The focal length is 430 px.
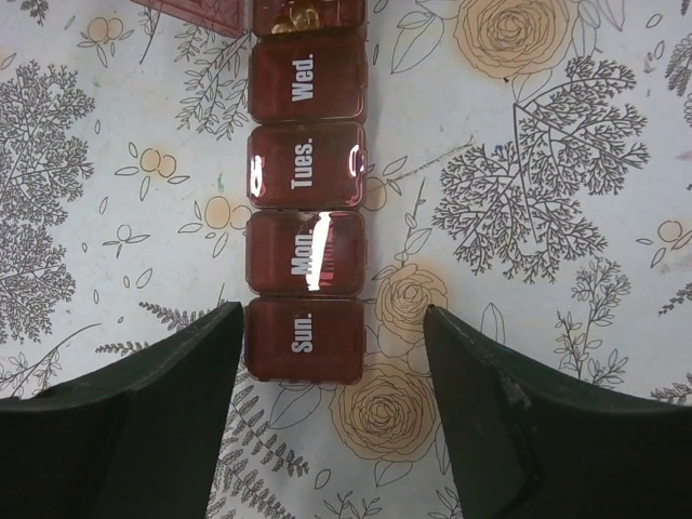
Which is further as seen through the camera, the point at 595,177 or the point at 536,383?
the point at 595,177

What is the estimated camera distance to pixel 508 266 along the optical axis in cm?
15.0

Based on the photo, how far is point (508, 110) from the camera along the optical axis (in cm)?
15.0

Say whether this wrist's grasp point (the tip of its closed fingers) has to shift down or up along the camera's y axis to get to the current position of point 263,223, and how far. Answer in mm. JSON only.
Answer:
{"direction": "up", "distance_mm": 31}

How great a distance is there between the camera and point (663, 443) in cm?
4.6

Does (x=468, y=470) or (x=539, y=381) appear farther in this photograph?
(x=468, y=470)

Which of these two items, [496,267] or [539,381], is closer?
[539,381]

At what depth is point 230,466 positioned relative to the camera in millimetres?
166

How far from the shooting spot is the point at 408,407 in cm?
15.5

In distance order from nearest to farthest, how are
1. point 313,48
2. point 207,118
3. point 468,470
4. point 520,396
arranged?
point 520,396
point 468,470
point 313,48
point 207,118

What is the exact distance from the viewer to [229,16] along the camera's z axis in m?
0.138

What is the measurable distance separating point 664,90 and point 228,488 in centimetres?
21.4

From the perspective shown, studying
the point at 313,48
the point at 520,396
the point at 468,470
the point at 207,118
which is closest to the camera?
the point at 520,396

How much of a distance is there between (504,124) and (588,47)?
38 mm

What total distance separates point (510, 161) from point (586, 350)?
0.233 ft

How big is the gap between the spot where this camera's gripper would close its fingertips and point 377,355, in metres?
0.024

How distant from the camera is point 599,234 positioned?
0.145 metres

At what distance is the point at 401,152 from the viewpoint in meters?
0.156

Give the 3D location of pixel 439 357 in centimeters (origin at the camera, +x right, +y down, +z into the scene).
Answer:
(3.2, 2.9, 13.2)

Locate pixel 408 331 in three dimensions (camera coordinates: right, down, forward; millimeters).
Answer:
(26, 25, 155)

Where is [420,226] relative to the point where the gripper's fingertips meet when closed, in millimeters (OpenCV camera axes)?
(31, -31, 5)

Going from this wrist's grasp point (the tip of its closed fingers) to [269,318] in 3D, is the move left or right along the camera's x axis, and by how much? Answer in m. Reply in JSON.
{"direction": "left", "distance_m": 0.021}

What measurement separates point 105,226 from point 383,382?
0.422 ft

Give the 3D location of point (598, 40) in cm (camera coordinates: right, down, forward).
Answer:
(9.0, -7.7, 14.5)

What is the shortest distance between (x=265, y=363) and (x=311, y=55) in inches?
4.00

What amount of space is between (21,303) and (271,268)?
0.124m

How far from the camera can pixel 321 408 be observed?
160mm
